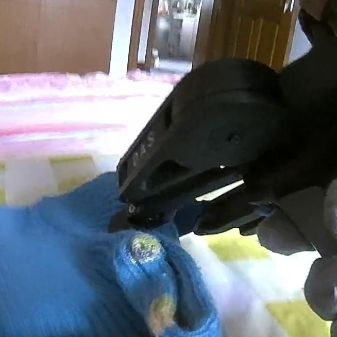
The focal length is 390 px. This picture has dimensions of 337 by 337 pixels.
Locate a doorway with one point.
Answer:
(186, 0)

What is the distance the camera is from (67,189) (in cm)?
39.4

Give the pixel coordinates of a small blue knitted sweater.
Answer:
(5, 273)

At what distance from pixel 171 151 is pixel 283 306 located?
18.5cm

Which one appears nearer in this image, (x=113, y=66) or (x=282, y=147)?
(x=282, y=147)

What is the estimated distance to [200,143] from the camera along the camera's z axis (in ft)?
0.450

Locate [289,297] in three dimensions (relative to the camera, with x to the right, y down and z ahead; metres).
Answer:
(0.094, 0.098, 0.274)

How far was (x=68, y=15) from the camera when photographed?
1.999m

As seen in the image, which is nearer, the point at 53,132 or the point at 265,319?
the point at 265,319

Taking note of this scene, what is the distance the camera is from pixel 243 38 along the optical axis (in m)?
2.819

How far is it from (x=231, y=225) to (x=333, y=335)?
0.105m

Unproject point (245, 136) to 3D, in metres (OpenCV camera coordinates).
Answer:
(0.027, -0.011, 0.133)

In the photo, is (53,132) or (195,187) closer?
(195,187)

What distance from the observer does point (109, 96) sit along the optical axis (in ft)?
2.798

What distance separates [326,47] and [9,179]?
0.378 m

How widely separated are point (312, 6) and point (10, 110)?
2.289ft

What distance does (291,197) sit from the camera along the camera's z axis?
5.68 inches

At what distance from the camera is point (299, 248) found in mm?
146

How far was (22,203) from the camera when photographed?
358 mm
